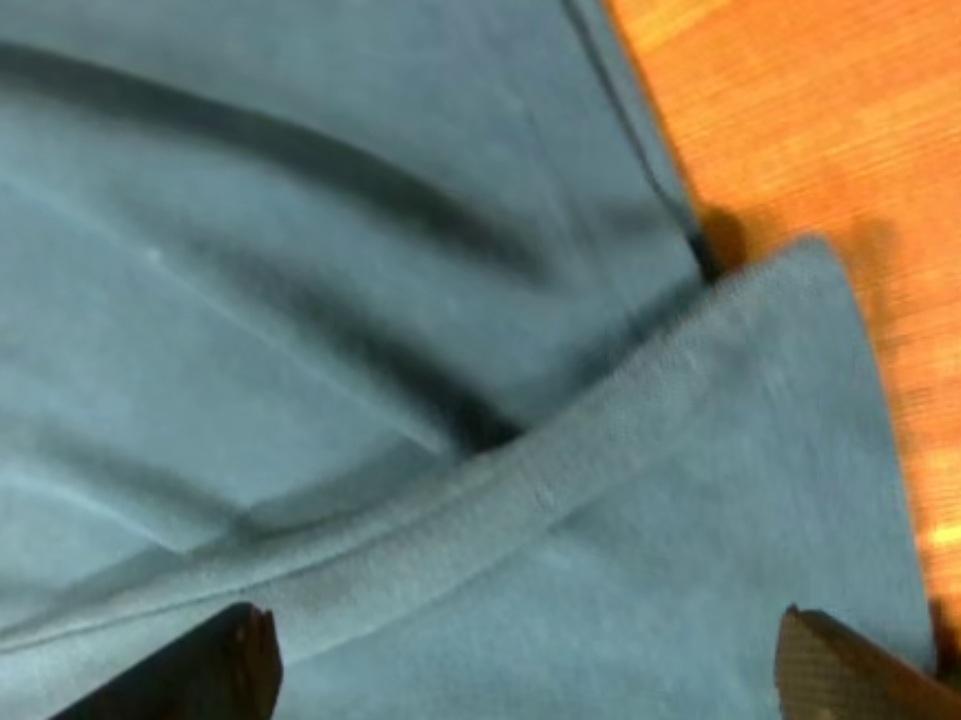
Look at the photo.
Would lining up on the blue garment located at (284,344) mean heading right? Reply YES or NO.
NO
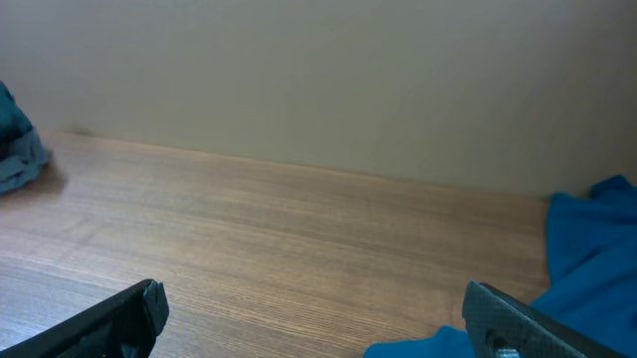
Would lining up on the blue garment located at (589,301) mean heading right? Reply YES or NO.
YES
